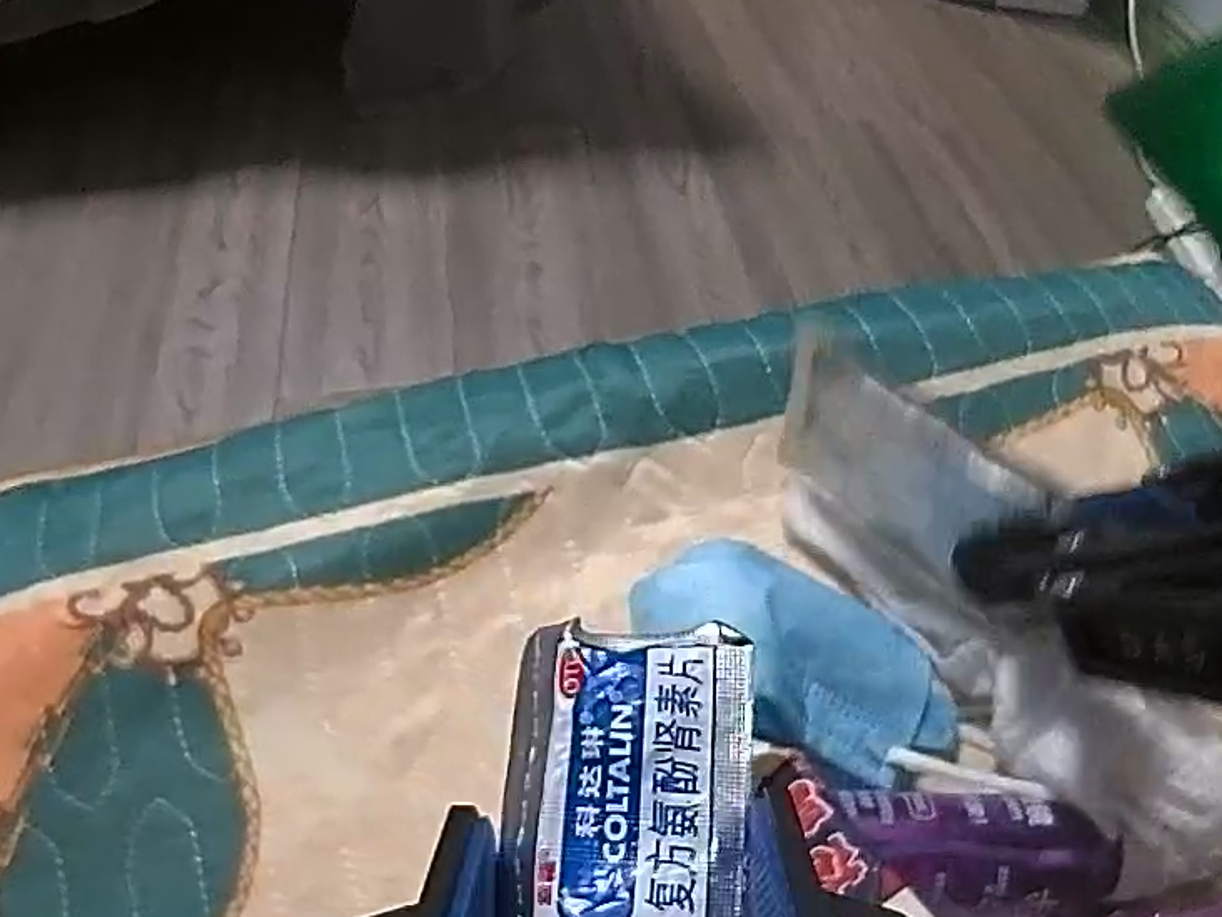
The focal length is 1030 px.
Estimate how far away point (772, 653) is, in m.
0.240
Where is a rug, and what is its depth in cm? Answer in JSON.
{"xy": [90, 812], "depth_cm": 23.3}
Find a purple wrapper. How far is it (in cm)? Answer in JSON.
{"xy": [977, 839], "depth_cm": 22.1}
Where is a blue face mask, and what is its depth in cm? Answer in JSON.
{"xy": [808, 672], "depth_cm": 24.7}
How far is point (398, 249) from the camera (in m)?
0.716
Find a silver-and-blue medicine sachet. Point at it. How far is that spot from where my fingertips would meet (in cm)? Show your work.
Where the fingertips would meet: at (626, 847), depth ~ 13.1 cm
Silver-and-blue medicine sachet: at (625, 839), depth ~ 11.5 cm
Forward = object depth - fingertip depth = 11.5 - 13.1 = -1.6 cm
Right of the fingertips ~ 0.0 cm
Down from the fingertips ~ -0.5 cm
Straight-line distance = sqrt(forward**2 + right**2 + down**2) = sqrt((-1.6)**2 + 0.0**2 + (-0.5)**2) = 1.7 cm
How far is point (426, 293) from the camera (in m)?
0.689
